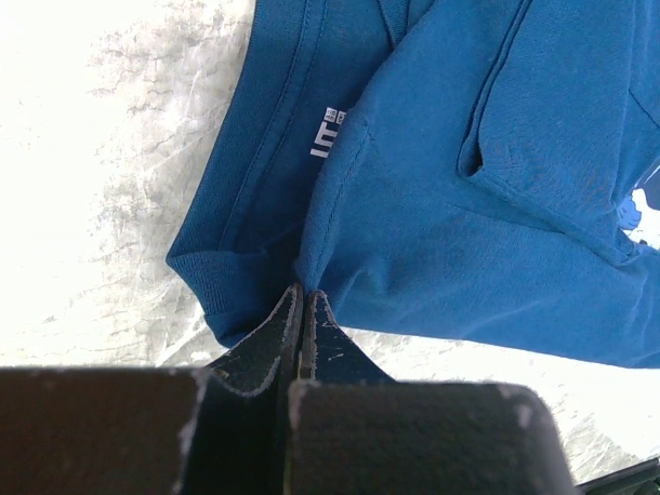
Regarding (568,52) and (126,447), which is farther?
(568,52)

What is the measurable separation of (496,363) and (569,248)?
99 millimetres

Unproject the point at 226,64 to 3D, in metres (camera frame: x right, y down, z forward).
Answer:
(-0.039, -0.069, 0.159)

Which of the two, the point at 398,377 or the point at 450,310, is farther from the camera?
the point at 398,377

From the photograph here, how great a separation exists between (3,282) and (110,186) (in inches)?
2.17

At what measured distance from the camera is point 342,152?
17.2 cm

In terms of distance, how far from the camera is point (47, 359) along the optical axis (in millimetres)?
176

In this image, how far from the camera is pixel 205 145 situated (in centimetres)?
16.7

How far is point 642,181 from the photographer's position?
0.267m

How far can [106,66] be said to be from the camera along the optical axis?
5.71 inches

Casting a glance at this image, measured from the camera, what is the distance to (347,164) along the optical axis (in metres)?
0.174

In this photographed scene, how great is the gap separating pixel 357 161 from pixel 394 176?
0.022m

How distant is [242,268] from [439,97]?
0.114 m

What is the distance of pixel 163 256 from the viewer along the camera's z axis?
17.8 cm

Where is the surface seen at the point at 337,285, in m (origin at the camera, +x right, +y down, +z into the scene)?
(0.003, 0.017, 0.193)

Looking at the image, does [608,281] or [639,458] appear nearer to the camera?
[608,281]

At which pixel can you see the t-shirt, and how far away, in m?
(500, 202), 0.217 m

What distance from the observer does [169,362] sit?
199 millimetres
